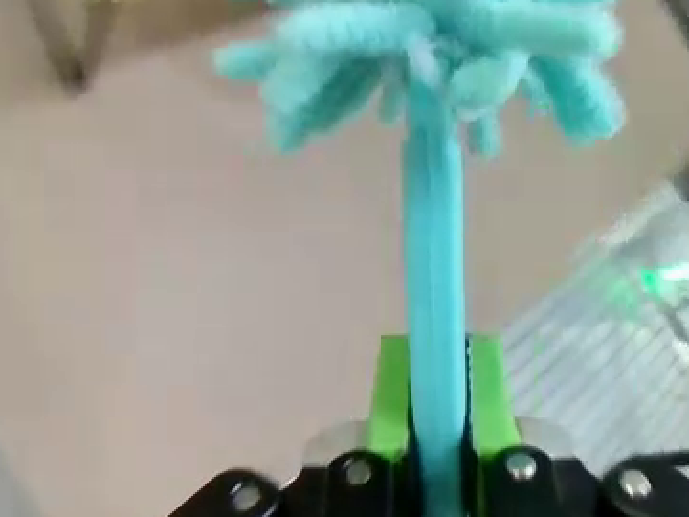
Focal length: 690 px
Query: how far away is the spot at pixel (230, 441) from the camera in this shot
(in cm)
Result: 59.8 centimeters or so.
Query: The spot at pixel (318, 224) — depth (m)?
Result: Roughly 0.687 meters.
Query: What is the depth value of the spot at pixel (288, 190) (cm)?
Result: Maybe 68.1 centimeters.
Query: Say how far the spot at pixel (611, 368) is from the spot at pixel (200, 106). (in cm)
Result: Roughly 72.2 centimeters.
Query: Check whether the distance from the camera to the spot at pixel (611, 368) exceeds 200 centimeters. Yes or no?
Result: No.
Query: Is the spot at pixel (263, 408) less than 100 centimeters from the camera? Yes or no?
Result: Yes.
